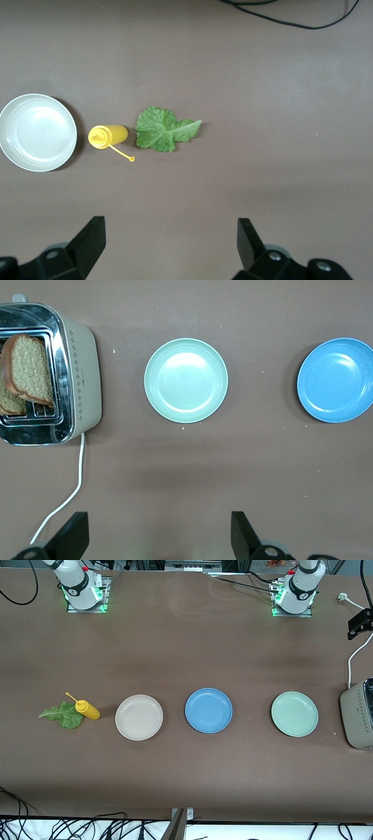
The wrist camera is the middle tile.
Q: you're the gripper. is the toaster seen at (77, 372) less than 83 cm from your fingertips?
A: Yes
